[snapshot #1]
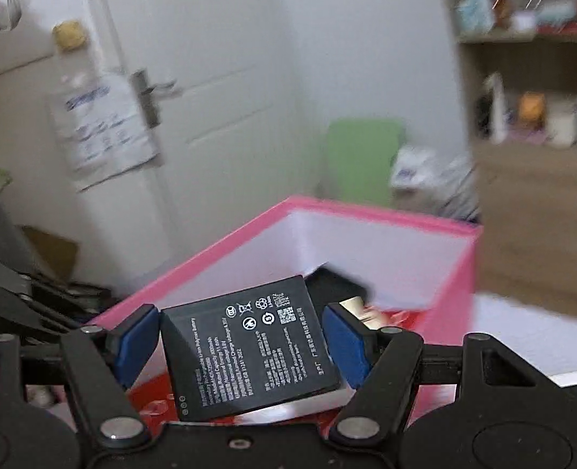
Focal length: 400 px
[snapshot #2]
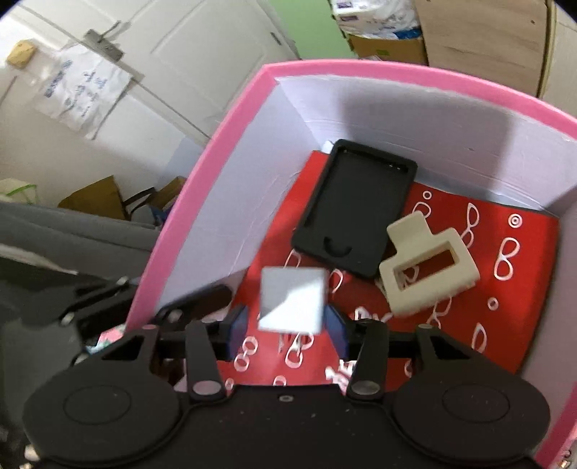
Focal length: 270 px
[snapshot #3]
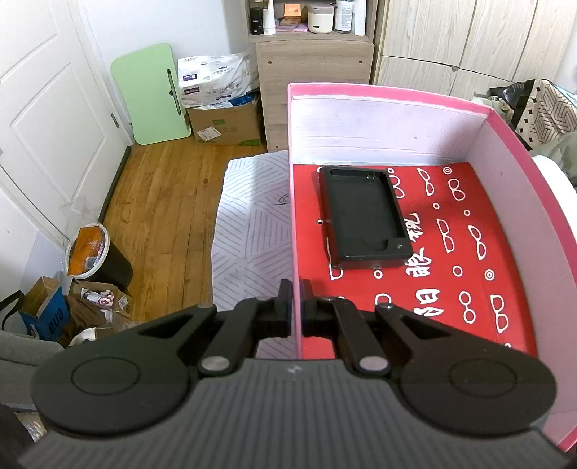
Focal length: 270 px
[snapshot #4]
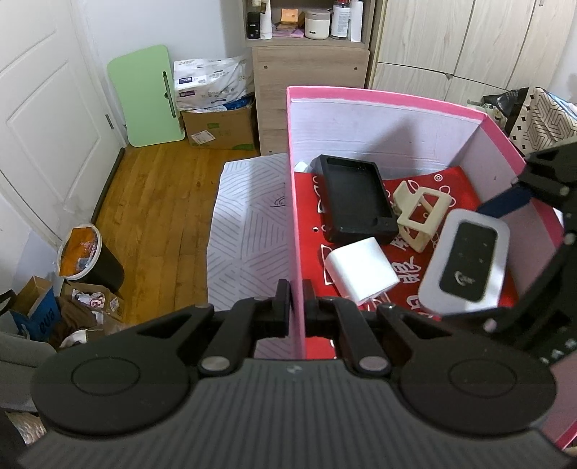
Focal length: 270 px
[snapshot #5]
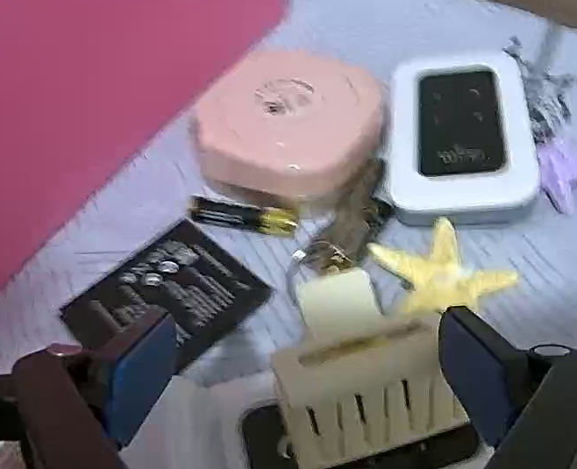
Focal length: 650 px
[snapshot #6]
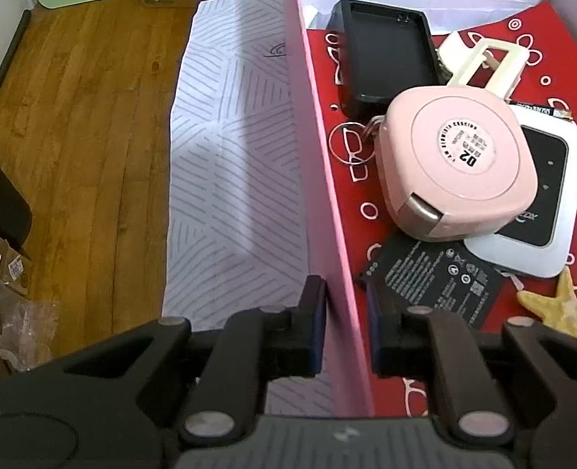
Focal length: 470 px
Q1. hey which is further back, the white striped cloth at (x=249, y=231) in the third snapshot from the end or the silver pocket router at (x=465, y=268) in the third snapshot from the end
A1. the white striped cloth

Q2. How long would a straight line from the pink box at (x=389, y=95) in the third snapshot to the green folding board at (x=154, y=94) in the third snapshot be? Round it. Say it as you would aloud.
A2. five feet

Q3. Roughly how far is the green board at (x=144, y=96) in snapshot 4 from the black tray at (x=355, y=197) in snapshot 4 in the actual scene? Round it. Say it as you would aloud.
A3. five feet

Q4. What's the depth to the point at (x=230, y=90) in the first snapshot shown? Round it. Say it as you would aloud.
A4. five feet

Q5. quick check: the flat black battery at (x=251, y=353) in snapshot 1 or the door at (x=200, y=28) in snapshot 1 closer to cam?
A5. the flat black battery

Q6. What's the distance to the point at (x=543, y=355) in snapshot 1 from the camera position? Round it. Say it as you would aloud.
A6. one foot

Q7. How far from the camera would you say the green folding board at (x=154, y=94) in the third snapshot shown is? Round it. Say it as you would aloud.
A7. four feet

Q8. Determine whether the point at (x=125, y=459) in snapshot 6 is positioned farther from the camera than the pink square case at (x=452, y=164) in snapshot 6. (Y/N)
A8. N

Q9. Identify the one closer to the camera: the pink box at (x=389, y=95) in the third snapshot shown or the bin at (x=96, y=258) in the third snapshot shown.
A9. the pink box

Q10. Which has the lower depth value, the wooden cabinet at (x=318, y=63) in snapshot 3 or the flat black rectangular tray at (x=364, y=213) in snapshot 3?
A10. the flat black rectangular tray

